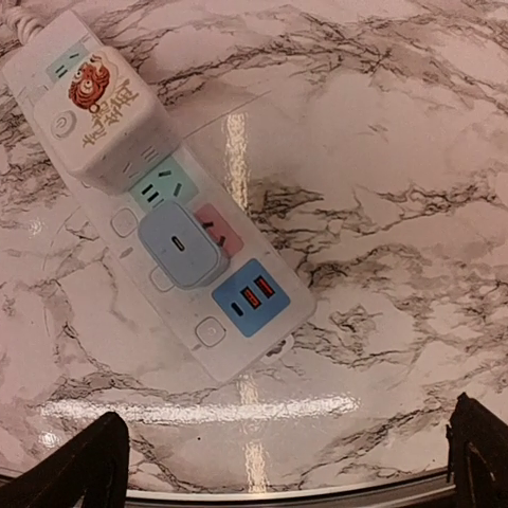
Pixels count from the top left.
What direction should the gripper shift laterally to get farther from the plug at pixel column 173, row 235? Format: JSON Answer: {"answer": "right"}
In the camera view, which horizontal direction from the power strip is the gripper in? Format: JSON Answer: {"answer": "right"}
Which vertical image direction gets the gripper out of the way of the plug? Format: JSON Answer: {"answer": "down"}
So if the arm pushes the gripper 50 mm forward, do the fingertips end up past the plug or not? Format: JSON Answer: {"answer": false}
